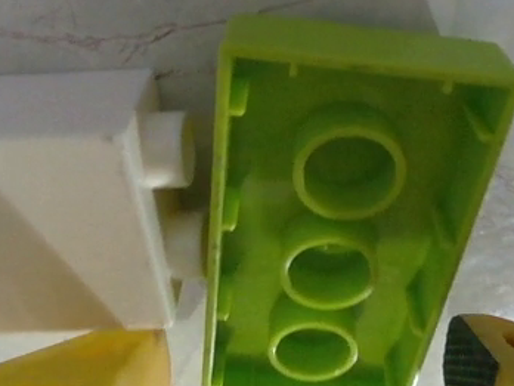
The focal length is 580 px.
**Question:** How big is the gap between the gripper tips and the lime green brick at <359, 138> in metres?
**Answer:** About 0.042 metres straight-line.

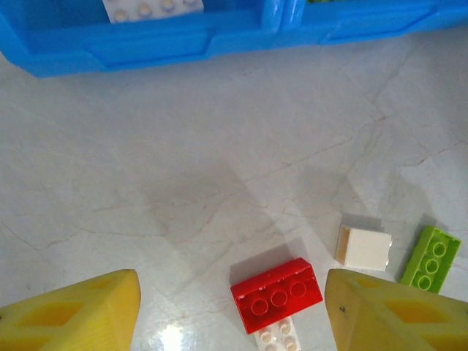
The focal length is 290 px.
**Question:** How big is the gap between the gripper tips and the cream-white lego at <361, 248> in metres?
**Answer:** About 0.178 metres straight-line.

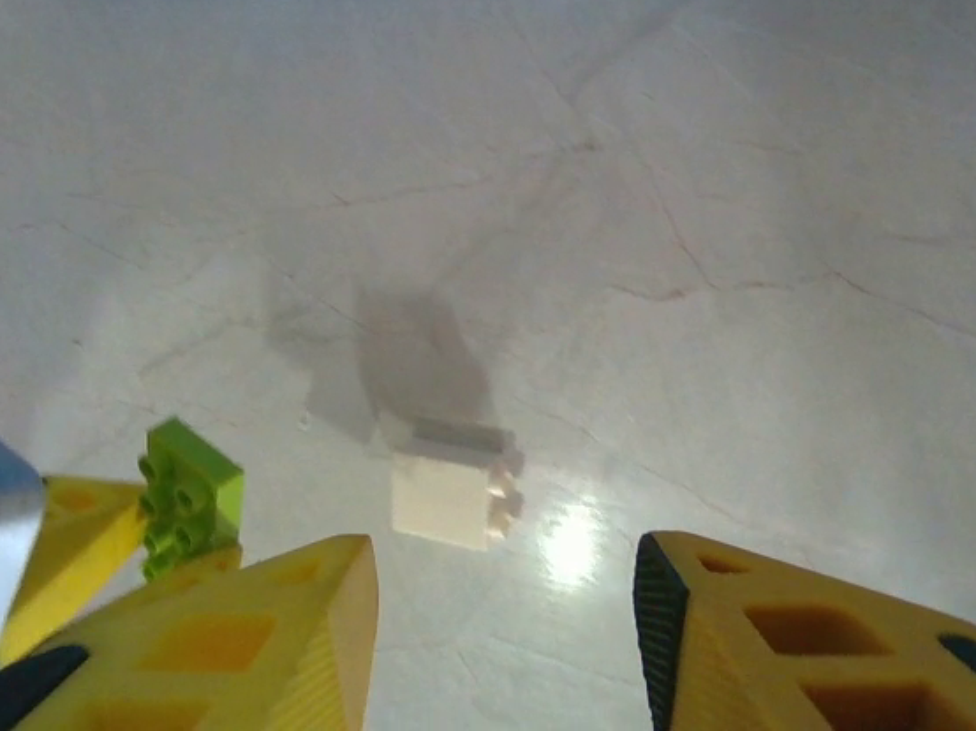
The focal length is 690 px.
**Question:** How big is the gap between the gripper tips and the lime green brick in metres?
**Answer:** About 0.136 metres straight-line.

